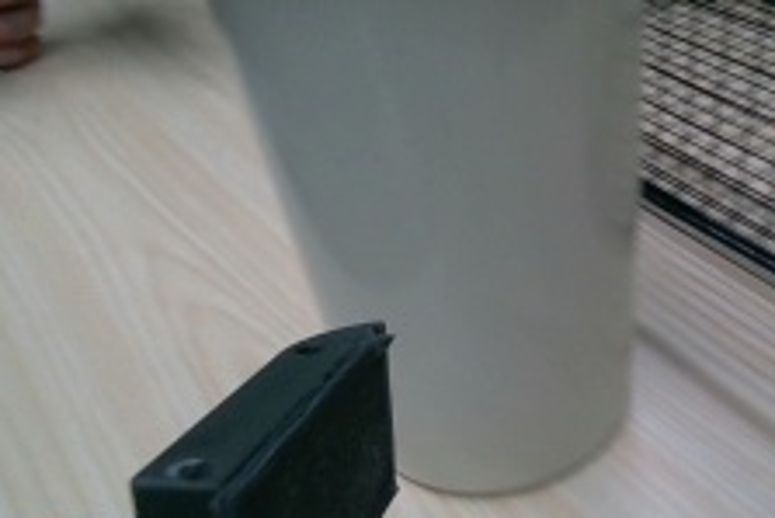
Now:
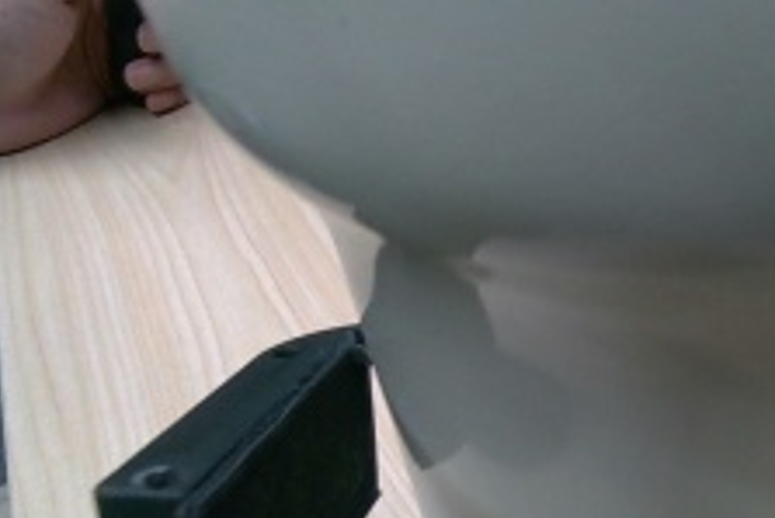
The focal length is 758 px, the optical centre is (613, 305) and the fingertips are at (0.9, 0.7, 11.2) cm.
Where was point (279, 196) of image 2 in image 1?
[146, 128]
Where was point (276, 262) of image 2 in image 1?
[152, 178]
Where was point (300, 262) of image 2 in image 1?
[182, 183]
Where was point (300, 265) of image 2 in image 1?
[183, 186]
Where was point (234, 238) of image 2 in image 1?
[107, 162]
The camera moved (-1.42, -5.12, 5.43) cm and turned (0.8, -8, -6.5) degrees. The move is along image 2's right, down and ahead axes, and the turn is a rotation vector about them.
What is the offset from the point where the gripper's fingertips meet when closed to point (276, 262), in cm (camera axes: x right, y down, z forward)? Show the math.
Same point in image 1: (152, 178)
Lens distortion: small
Corrected for the turn = (152, 178) rotated by (-0.8, 8, 6.5) degrees = (302, 155)
Disparity in y = 155 - 262 = -107 px
Pixels from centre = 155 - 305 = -150 px
Depth = (focal length * move down - pixels from centre * move ahead) / disparity = (758 * (-5.12) - (-150) * 5.43) / (-107) = (-3880.96 - (-814.5)) / (-107) = -3066.46 / (-107) = 28.7 cm
Right of the camera = (x - centre x) * depth / focal length = (276 - 613) * 28.7 / 758 = -12.8 cm
Down from the camera = (y - centre y) * depth / focal length = (262 - 305) * 28.7 / 758 = -1.6 cm
From the fingertips = (right, down, depth) - fingertips = (-12.8, -1.6, 28.7) - (0.9, 0.7, 11.2) = (-13.7, -2.3, 17.5) cm
If I closed now, would that point be between the fingertips? no
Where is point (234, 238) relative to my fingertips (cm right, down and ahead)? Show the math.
Same point in image 1: (107, 162)
Lens distortion: small
Corrected for the turn = (107, 162) rotated by (-0.8, 8, 6.5) degrees = (265, 137)
Disparity in y = 137 - 238 = -101 px
Pixels from centre = 137 - 305 = -168 px
Depth = (focal length * move down - pixels from centre * move ahead) / disparity = (758 * (-5.12) - (-168) * 5.43) / (-101) = (-3880.96 - (-912.24)) / (-101) = -2968.72 / (-101) = 29.4 cm
Right of the camera = (x - centre x) * depth / focal length = (234 - 613) * 29.4 / 758 = -14.7 cm
Down from the camera = (y - centre y) * depth / focal length = (238 - 305) * 29.4 / 758 = -2.6 cm
From the fingertips = (right, down, depth) - fingertips = (-14.7, -2.6, 29.4) - (0.9, 0.7, 11.2) = (-15.6, -3.3, 18.2) cm
If I closed now, would that point be between the fingertips? no
